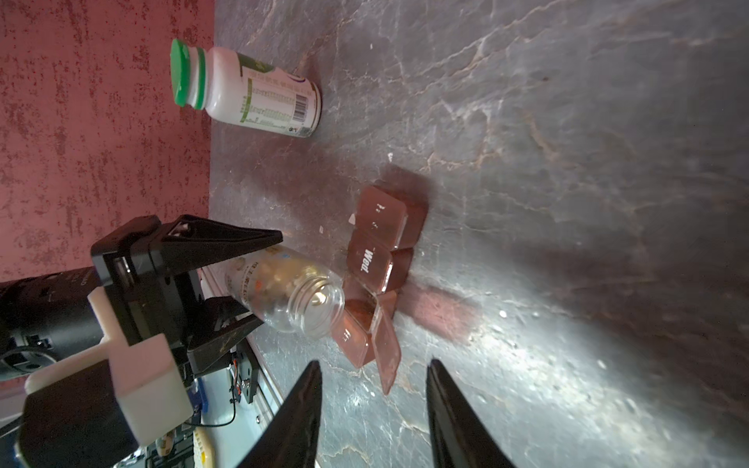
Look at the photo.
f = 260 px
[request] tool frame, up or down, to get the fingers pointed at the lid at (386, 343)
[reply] down
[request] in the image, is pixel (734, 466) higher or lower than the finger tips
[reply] lower
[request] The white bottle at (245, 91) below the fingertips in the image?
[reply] no
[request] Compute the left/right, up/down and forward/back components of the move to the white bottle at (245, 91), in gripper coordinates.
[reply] left: 9.1 centimetres; up: 8.4 centimetres; forward: 16.0 centimetres
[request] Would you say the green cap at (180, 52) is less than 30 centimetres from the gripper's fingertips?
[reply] yes
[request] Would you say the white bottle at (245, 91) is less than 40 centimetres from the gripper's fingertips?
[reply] yes
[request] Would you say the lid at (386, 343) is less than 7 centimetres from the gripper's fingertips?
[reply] yes
